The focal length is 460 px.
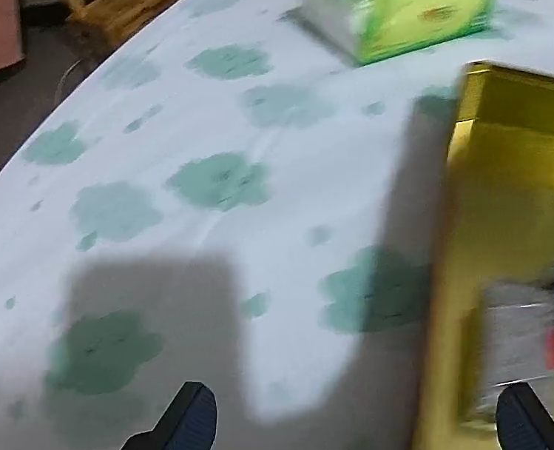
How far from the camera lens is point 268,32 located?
368mm

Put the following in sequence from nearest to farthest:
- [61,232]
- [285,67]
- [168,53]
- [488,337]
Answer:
[488,337], [61,232], [285,67], [168,53]

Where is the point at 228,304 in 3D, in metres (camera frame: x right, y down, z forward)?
(-0.024, 0.038, 0.221)

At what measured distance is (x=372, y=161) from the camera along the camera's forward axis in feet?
0.86

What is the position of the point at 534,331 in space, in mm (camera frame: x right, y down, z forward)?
(102, 42, 157)

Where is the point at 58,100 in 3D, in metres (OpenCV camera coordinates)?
(-0.826, -0.471, 1.527)

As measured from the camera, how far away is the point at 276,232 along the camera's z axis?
0.795ft

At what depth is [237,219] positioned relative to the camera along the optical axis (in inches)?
9.91

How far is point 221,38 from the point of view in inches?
14.74

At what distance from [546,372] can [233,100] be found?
10.25 inches

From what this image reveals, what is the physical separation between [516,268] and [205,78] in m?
0.26

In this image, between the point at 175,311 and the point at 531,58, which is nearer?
the point at 175,311

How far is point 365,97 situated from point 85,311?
221 mm

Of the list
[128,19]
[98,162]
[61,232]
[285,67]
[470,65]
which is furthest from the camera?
[128,19]

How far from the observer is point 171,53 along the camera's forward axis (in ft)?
1.22

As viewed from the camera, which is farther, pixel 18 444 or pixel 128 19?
pixel 128 19

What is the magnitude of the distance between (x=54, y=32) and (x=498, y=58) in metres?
2.23

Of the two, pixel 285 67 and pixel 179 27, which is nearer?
pixel 285 67

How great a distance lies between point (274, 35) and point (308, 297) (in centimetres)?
24.4

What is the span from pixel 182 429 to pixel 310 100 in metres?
0.25

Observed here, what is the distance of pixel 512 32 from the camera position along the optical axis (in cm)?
33.8

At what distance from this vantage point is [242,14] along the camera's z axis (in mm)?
397

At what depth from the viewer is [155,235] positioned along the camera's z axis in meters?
0.25
